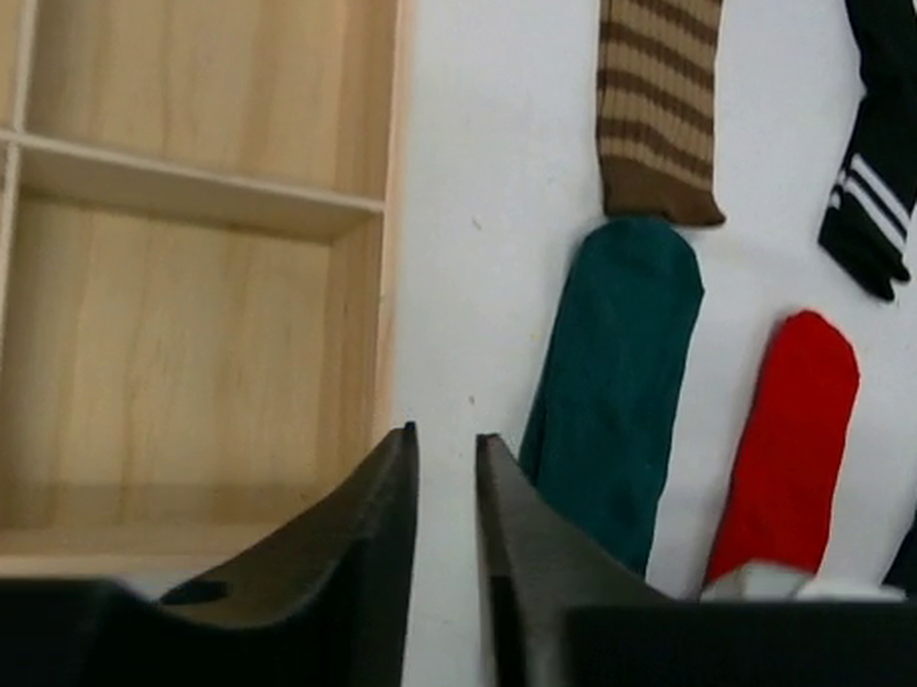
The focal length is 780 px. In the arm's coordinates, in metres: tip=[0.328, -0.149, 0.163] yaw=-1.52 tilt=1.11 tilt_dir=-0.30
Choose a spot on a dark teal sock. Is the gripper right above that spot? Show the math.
Dark teal sock: pixel (601, 425)
Going straight down, the gripper lands at: (221, 444)
Offset right in the image ≈ 0.168 m
Offset up in the image ≈ 0.011 m
Image right, in the arm's axes = (cos(yaw), sin(yaw)) = (cos(-1.52), sin(-1.52)) = (0.051, -0.999)
Image up, in the arm's axes = (-sin(yaw), cos(yaw)) = (0.999, 0.051)
Move = offset right × image right + offset up × image up = 0.168 × (0.051, -0.999) + 0.011 × (0.999, 0.051) = (0.020, -0.167) m
New position = tip + move = (0.328, -0.149) + (0.020, -0.167) = (0.348, -0.316) m
Length of the move = √(0.020² + (-0.167)²) = 0.168 m
Lined up (within 0.02 m)? 0.168 ≥ 0.02, so no
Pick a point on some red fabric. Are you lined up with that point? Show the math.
Red fabric: pixel (778, 518)
Going straight down, the gripper lands at: (221, 444)
Offset right in the image ≈ 0.300 m
Offset up in the image ≈ -0.037 m
Image right, in the arm's axes = (cos(yaw), sin(yaw)) = (cos(-1.52), sin(-1.52)) = (0.051, -0.999)
Image up, in the arm's axes = (-sin(yaw), cos(yaw)) = (0.999, 0.051)
Move = offset right × image right + offset up × image up = 0.300 × (0.051, -0.999) + (-0.037) × (0.999, 0.051) = (-0.022, -0.302) m
New position = tip + move = (0.328, -0.149) + (-0.022, -0.302) = (0.306, -0.451) m
Length of the move = √((-0.022)² + (-0.302)²) = 0.303 m
Lined up (within 0.02 m)? 0.303 ≥ 0.02, so no
